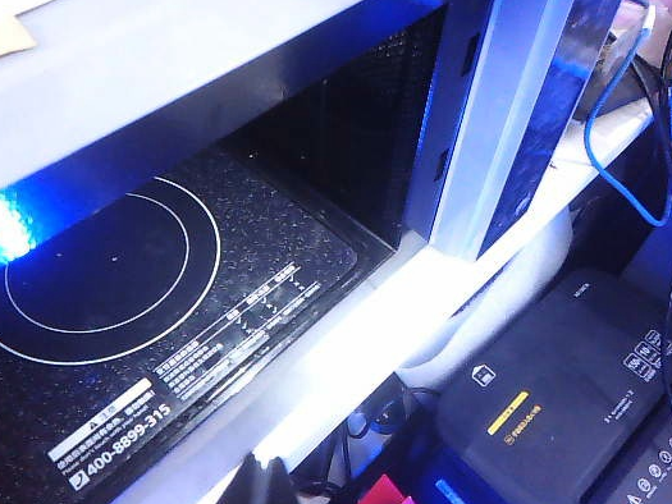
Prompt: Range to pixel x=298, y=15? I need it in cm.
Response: It's roughly 18.1 centimetres from the lens.

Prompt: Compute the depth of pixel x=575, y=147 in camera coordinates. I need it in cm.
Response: About 55.8 centimetres from the camera.

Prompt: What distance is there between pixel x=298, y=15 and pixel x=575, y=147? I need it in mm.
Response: About 448 millimetres.

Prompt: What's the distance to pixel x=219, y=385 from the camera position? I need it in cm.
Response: 35.2 centimetres, roughly.

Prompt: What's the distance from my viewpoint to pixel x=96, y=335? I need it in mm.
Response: Maybe 352 millimetres.

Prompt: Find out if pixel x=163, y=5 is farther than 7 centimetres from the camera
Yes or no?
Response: Yes.

